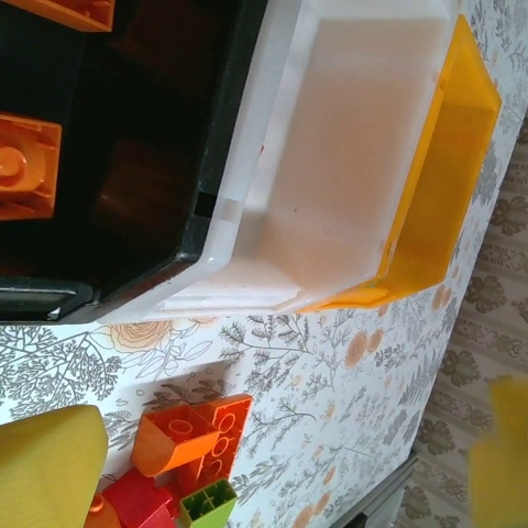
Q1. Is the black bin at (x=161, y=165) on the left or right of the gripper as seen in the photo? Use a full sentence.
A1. The lateral correction needed for the black bin at (x=161, y=165) is to the left.

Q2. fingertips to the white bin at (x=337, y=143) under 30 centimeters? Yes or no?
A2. Yes

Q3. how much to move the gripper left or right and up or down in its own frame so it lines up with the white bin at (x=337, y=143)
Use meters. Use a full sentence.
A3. Aligning the claw with the white bin at (x=337, y=143) in the tool frame takes 0.013 meters right and 0.030 meters up.

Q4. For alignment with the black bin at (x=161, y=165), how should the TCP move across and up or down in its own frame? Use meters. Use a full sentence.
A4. To center the black bin at (x=161, y=165) on the tool axis, the gripper moves 0.045 meters left and 0.043 meters up.

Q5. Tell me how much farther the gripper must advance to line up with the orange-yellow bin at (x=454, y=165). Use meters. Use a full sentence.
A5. Looking down the gripper's axis, the fingertips are behind the orange-yellow bin at (x=454, y=165) by 0.245 meters.

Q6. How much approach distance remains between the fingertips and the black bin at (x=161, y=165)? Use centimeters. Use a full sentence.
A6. The along-axis distance from the fingertips to the black bin at (x=161, y=165) works out to 5.6 centimeters.

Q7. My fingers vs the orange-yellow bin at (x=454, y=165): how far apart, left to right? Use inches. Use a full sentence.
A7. The left-right offset of the orange-yellow bin at (x=454, y=165) with respect to the end effector is 4.1 inches right.

